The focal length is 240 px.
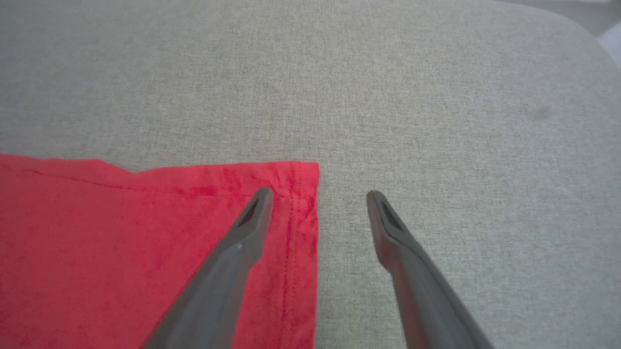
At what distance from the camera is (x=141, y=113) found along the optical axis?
0.538 feet

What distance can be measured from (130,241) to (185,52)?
5.72 inches

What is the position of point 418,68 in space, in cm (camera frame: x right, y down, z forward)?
(8.6, -8.3, 18.9)

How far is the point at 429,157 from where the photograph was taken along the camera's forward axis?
6.26 inches

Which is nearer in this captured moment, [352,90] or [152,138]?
[152,138]

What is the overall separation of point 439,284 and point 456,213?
102mm

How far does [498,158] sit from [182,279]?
212mm

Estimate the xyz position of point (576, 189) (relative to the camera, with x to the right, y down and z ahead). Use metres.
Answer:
(0.185, 0.012, 0.158)

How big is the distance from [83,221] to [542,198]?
0.287m

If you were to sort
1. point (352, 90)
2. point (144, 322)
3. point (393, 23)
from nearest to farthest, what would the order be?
point (144, 322) < point (352, 90) < point (393, 23)

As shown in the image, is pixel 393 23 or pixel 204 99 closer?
pixel 204 99

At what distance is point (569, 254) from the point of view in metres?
0.144

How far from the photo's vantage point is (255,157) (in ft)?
0.505

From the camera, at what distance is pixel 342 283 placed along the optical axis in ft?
0.433

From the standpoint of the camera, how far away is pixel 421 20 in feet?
0.699

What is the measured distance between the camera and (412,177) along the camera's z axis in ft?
0.503

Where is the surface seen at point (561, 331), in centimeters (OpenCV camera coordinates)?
(14.9, 9.5, 13.2)

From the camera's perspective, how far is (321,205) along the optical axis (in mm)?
145

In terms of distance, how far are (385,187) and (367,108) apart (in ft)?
0.194

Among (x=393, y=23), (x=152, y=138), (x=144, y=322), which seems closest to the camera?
(x=144, y=322)

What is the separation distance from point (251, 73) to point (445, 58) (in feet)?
0.516

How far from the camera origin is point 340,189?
149mm

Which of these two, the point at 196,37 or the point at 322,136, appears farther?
the point at 196,37
